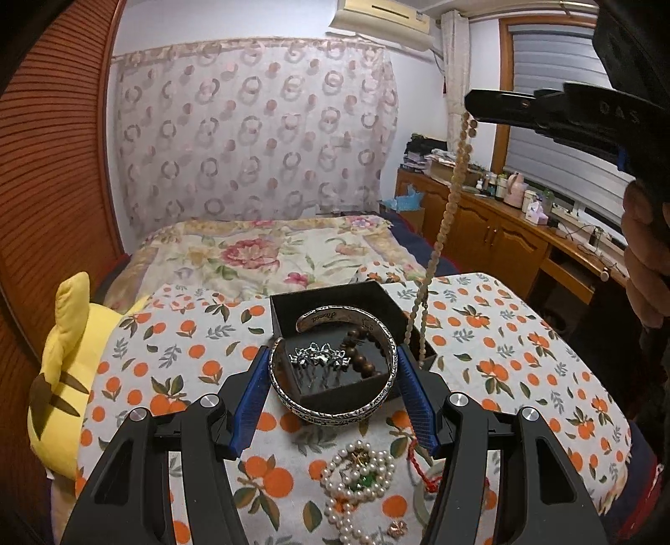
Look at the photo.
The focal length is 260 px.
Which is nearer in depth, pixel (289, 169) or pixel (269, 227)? Pixel (269, 227)
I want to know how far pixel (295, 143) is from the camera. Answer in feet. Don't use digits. Six feet
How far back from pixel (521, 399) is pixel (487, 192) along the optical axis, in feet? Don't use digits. Four feet
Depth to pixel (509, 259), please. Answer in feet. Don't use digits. Four feet
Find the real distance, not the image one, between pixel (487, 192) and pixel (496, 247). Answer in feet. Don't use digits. Two feet
